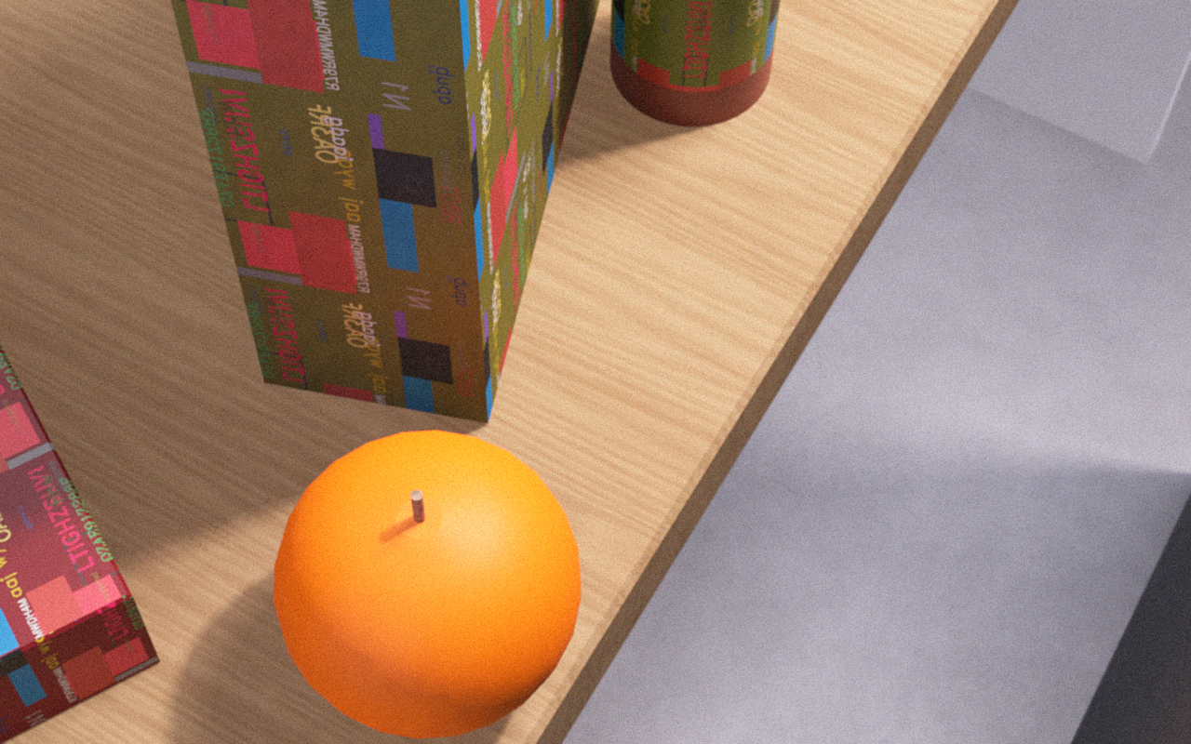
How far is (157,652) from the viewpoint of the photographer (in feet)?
1.567

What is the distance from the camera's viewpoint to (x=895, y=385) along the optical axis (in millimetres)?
1223

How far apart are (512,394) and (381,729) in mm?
103

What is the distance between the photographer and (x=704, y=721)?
1.113m

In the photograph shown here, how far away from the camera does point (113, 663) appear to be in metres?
0.464

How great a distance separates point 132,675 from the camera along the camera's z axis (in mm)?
473

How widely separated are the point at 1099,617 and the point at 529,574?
77.9 centimetres

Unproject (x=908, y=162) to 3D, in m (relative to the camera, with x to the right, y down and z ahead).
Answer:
(0.086, -0.058, 0.571)

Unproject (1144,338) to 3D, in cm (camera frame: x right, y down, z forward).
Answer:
(32.9, -2.0, 124.2)

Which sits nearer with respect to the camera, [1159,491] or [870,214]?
[870,214]

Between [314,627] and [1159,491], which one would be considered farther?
[1159,491]

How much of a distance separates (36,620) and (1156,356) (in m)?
0.916

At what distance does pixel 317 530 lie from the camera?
1.418ft

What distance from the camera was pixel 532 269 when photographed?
1.752 ft

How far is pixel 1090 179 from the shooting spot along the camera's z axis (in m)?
1.303

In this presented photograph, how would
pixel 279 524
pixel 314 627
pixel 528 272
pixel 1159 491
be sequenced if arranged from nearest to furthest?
pixel 314 627 → pixel 279 524 → pixel 528 272 → pixel 1159 491

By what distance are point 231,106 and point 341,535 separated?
90 mm

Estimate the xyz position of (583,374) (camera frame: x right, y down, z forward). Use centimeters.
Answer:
(-0.3, 0.1, 51.8)

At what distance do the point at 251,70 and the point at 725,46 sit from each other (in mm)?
162

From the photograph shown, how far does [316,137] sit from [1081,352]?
2.906 feet

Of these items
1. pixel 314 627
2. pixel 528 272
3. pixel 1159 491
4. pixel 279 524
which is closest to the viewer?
pixel 314 627

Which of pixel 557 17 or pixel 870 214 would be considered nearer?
pixel 557 17

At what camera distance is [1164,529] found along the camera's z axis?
1.175 meters
